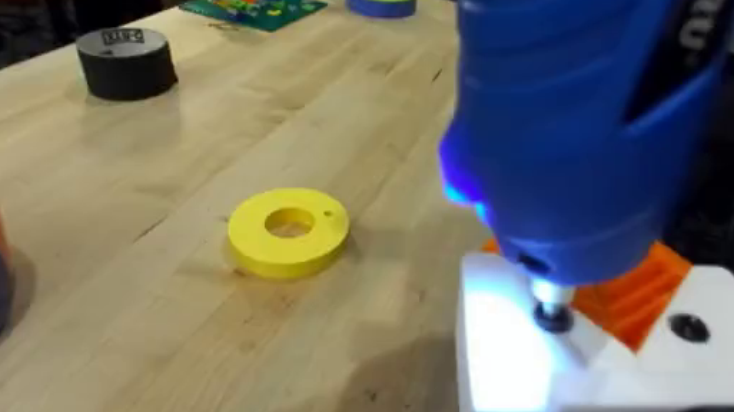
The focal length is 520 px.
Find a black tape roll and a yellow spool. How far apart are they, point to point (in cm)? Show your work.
Black tape roll: at (125, 55), depth ≈ 53.3 cm
Yellow spool: at (272, 255), depth ≈ 36.7 cm
Gap across the image ≈ 27.4 cm
Depth gap = 53.3 - 36.7 = 16.6 cm
Total distance = √(gap across the image² + depth gap²) = √(27.4² + 16.6²) = 32.0 cm
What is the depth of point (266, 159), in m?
0.489
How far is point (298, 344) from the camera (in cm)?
32.9
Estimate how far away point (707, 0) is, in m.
0.093
